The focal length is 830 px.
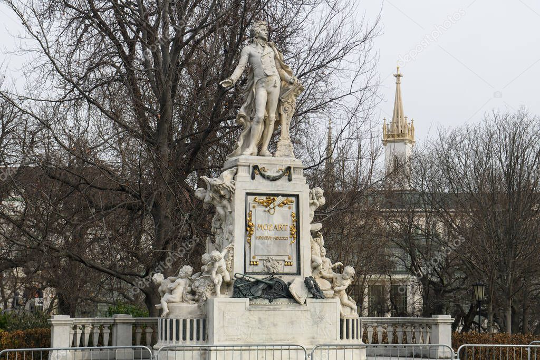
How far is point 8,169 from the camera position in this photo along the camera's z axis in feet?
70.0

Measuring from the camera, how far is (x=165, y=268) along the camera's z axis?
68.1ft

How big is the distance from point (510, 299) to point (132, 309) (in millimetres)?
12926

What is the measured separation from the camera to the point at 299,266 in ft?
49.7

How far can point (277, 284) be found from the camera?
1483 cm

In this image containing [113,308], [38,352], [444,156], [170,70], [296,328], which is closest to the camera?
[296,328]

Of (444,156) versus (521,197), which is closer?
(521,197)

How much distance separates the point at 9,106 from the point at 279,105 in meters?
9.13

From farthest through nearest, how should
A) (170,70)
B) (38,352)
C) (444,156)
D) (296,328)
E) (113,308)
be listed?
(444,156), (113,308), (170,70), (38,352), (296,328)

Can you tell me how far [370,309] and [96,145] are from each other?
25.1 m

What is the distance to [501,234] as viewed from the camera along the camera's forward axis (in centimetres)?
2950

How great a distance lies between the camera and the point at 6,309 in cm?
3189

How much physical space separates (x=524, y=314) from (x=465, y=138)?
360 inches

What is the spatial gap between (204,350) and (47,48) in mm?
10203

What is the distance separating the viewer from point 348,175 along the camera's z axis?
34.2 metres

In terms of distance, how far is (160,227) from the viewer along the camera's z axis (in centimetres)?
2153

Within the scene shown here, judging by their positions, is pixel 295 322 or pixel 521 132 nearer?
pixel 295 322

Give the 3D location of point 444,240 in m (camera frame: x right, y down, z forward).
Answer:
(7.48, 2.60, 35.66)

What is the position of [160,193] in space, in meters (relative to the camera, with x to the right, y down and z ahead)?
(-2.85, 0.36, 21.55)

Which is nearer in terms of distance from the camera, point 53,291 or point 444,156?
point 53,291

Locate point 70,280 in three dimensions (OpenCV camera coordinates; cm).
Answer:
(-575, 290, 2402)

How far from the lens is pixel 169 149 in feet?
71.9

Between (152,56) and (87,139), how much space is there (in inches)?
121
